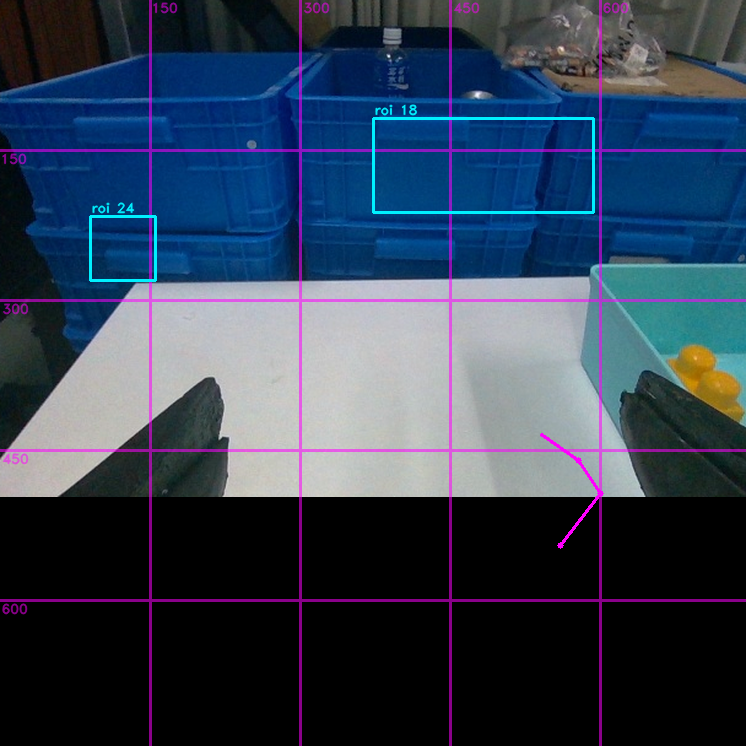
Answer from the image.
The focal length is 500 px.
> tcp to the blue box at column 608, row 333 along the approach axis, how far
Estimated 0.253 m.
